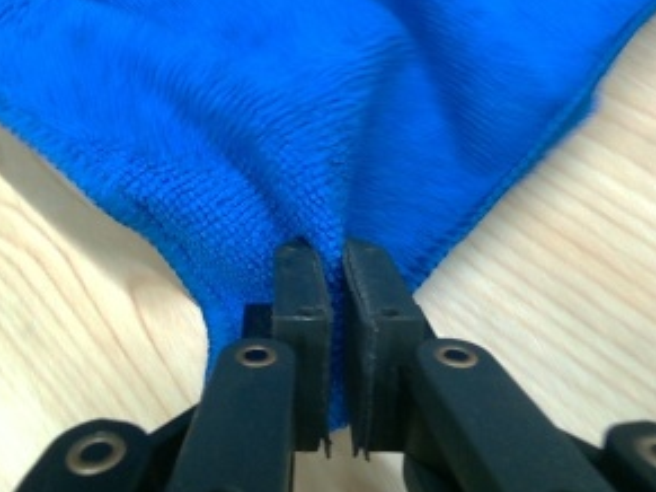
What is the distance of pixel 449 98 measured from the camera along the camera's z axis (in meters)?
0.12

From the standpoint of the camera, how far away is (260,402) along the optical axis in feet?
0.19

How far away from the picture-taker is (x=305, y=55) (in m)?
0.12

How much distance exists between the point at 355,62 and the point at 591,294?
7.9 centimetres

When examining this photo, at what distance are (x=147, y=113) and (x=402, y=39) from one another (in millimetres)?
67

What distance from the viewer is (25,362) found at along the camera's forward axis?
107 millimetres

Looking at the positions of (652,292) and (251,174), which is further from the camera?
(652,292)

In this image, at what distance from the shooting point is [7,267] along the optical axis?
0.11 m

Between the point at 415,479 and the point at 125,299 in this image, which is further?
the point at 125,299

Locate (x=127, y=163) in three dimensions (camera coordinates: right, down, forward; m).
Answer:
(-0.043, -0.018, 0.101)

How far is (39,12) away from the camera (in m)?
0.12

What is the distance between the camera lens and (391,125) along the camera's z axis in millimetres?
117

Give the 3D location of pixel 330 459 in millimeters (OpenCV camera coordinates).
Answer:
(0, 44, 101)

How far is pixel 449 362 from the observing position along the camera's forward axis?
69 millimetres

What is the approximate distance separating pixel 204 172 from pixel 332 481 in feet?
0.23

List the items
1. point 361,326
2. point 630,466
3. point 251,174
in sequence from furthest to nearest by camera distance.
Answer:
1. point 251,174
2. point 361,326
3. point 630,466

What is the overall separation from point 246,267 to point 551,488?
62 mm

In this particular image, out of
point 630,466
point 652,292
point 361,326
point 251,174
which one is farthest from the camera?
point 652,292

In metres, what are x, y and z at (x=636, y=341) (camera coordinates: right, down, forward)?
(0.070, 0.022, 0.118)

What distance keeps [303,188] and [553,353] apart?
0.07 metres

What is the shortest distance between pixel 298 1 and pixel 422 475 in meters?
0.12

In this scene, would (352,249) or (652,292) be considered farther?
(652,292)

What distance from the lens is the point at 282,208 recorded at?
99 mm
